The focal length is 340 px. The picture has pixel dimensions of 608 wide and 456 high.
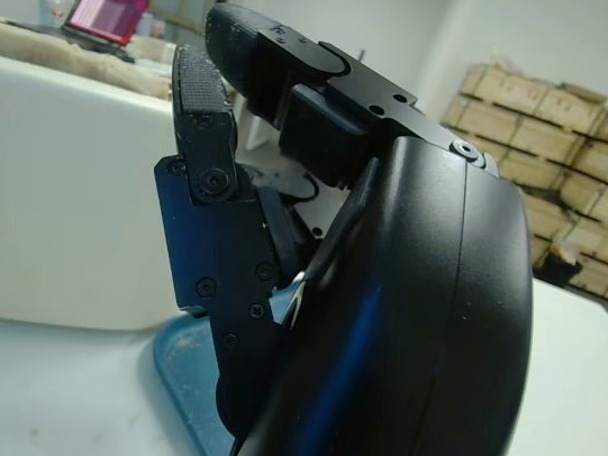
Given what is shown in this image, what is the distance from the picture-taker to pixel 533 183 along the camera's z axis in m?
3.178

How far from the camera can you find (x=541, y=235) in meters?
2.954

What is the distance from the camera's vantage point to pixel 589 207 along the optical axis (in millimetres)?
2782

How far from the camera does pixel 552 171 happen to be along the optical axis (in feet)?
10.207

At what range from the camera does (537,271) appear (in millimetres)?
3055

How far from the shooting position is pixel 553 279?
2888 millimetres

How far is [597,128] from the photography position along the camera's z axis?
9.517ft

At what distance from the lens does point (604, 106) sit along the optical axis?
112.17 inches

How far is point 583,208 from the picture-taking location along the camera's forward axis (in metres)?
2.805
